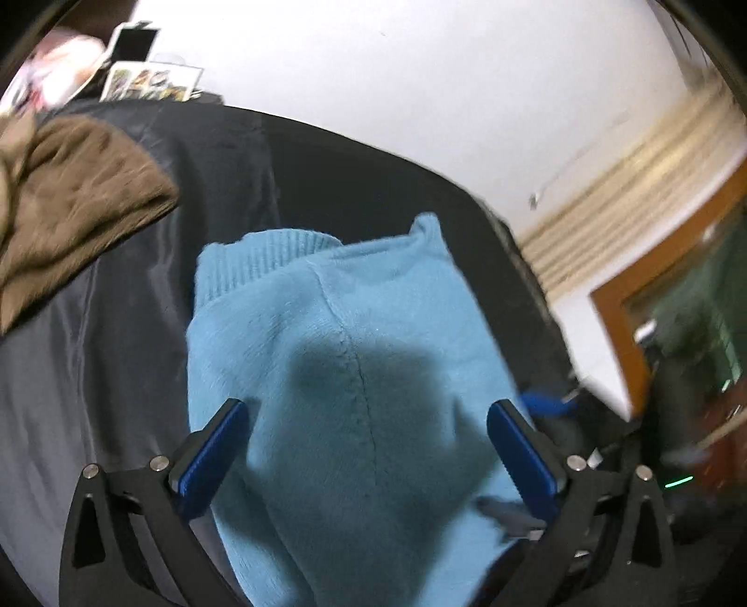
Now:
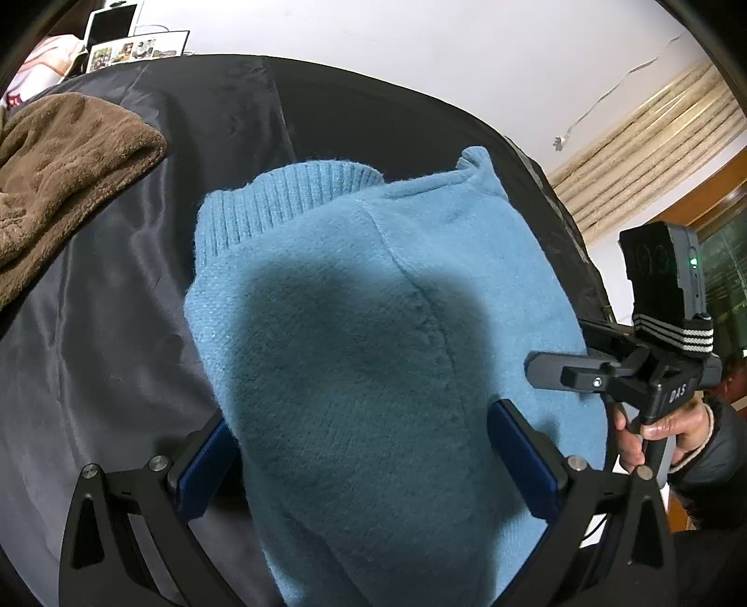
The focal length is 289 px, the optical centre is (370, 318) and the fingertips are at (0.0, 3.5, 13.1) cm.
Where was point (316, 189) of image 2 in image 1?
[285, 251]
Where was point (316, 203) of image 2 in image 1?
[284, 262]
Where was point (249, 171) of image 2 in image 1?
[240, 227]
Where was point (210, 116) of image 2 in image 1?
[213, 172]
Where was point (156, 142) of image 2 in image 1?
[171, 193]
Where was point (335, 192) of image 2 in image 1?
[300, 254]
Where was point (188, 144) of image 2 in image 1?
[195, 195]
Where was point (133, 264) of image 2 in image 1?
[147, 291]
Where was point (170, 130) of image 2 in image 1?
[180, 179]
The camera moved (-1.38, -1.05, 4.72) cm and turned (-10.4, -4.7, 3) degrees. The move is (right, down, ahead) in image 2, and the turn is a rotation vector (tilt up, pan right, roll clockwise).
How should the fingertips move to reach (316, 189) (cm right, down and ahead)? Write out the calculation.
Match in image 1: (285, 251)
Lens distortion: too large to triangulate
Depth by eye ≈ 11.3 cm
Right of the camera ≈ -2.3 cm
Down from the camera ≈ -5.5 cm
Offset = (right, down, depth) - fingertips = (-2.3, -5.5, 11.3) - (0.0, 3.5, 13.1) = (-2.3, -9.0, -1.8) cm
Would the fingertips close on that exact spot? no
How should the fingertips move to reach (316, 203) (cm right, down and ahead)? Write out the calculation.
Match in image 1: (284, 262)
Lens distortion: too large to triangulate
Depth by eye ≈ 11.2 cm
Right of the camera ≈ -2.2 cm
Down from the camera ≈ -4.8 cm
Offset = (right, down, depth) - fingertips = (-2.2, -4.8, 11.2) - (0.0, 3.5, 13.1) = (-2.2, -8.3, -1.9) cm
Would the fingertips close on that exact spot? no
